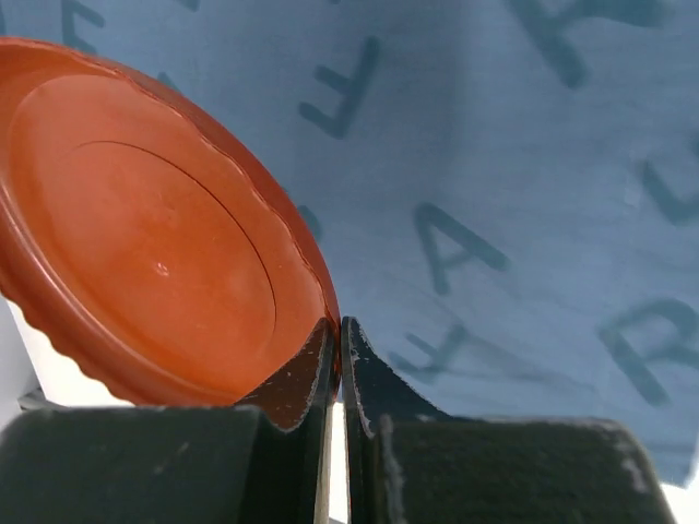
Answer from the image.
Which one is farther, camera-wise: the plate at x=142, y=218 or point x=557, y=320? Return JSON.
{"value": "point x=557, y=320"}
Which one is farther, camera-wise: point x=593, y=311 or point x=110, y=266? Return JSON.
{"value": "point x=593, y=311"}
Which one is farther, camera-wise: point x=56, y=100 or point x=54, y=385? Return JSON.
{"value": "point x=54, y=385"}
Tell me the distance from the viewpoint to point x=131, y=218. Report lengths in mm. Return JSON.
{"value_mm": 172}
